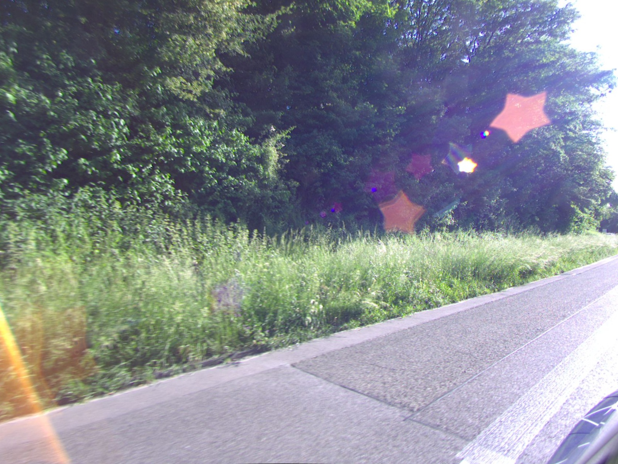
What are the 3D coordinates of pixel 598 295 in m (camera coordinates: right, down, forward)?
(7.04, 1.48, 9.84)

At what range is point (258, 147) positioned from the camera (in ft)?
37.6

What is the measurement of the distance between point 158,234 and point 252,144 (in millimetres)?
3719

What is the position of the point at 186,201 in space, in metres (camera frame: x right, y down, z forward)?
(-2.74, -0.66, 8.42)

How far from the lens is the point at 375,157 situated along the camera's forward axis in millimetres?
14970

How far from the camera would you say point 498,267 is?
1185 centimetres

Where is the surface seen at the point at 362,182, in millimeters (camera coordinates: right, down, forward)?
(1796, -1615, 13209)

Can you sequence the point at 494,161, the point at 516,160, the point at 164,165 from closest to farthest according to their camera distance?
the point at 164,165, the point at 494,161, the point at 516,160

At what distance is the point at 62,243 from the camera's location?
5.77m

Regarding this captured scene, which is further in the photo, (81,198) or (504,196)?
(504,196)

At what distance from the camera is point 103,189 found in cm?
742

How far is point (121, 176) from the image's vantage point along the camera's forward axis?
7.69 metres

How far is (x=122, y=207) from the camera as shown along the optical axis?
8.47m

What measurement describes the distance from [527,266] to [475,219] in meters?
8.01

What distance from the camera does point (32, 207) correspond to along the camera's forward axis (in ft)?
20.3

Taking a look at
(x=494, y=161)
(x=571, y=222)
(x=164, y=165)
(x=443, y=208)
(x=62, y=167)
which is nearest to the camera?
(x=62, y=167)

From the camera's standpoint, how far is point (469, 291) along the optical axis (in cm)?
962

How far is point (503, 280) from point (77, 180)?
11.4m

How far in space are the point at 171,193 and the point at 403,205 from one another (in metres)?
8.97

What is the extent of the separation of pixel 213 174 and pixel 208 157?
17.1 inches

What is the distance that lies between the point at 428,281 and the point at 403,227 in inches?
253

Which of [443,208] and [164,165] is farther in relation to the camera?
[443,208]
